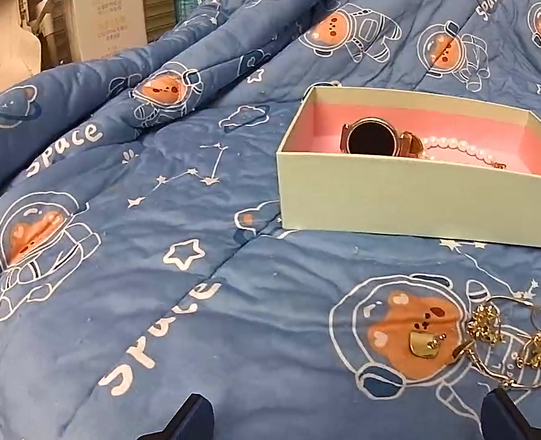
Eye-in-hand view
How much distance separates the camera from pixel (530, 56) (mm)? 400 mm
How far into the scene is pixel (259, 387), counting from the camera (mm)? 129 mm
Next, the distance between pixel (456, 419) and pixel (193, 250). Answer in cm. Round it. 15 cm
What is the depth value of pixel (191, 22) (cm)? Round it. 44 cm
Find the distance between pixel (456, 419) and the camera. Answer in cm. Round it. 11 cm
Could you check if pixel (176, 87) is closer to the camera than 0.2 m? no
